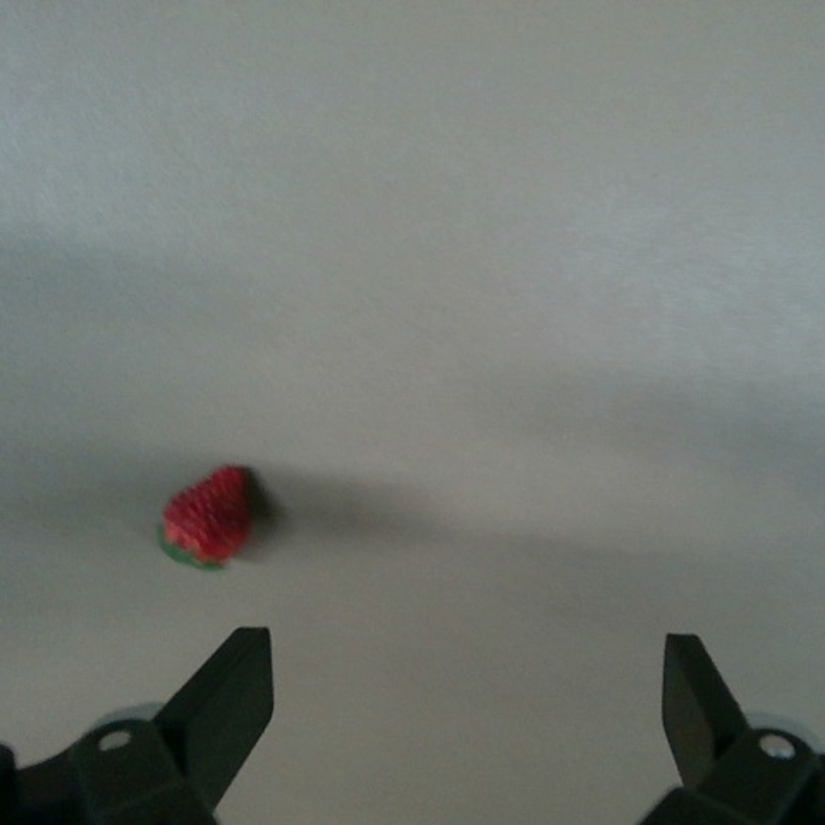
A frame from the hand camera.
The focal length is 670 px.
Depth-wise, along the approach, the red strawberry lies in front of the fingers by 0.072 m.
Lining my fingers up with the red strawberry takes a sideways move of 0.098 m to the left.
